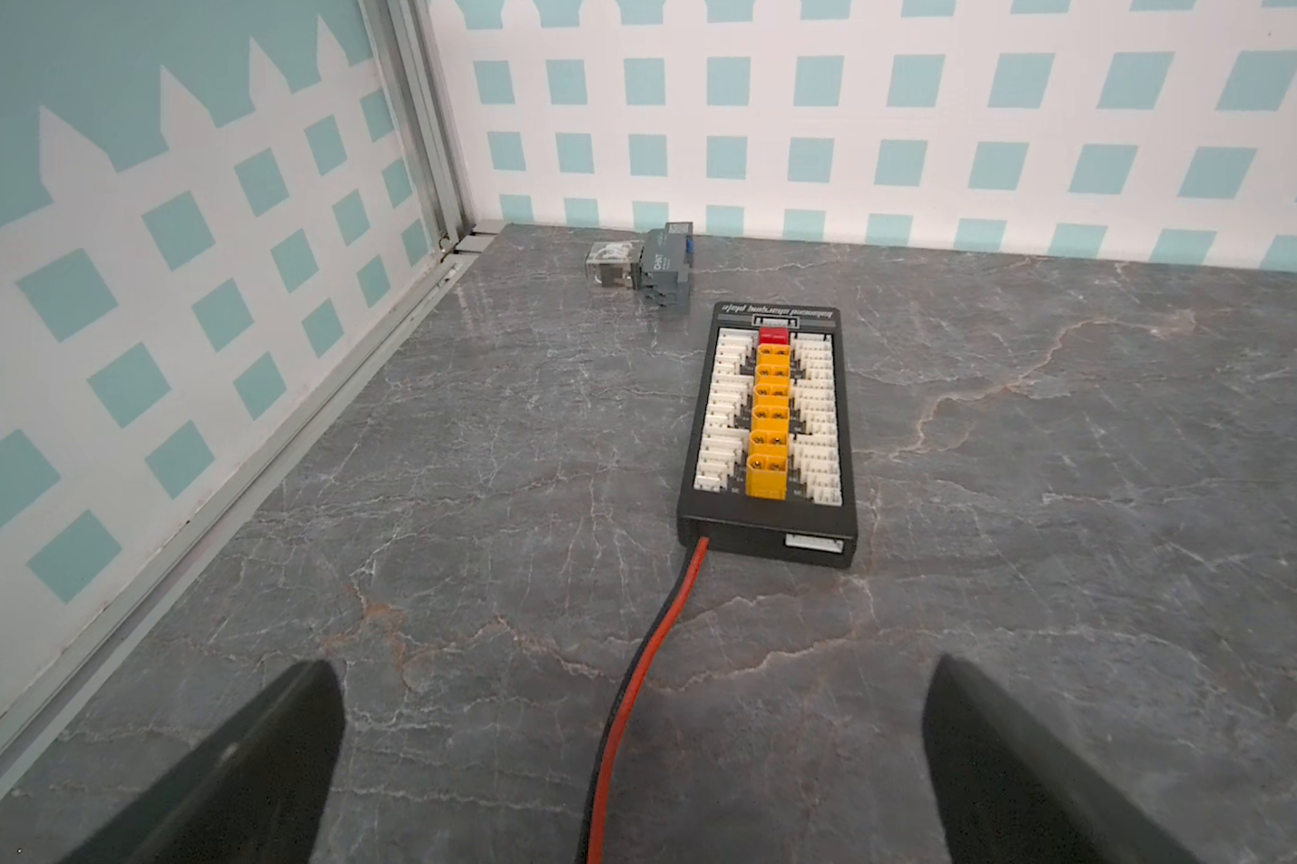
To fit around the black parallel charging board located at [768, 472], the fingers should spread 0.066 metres.
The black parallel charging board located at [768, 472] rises 0.027 metres from the table.
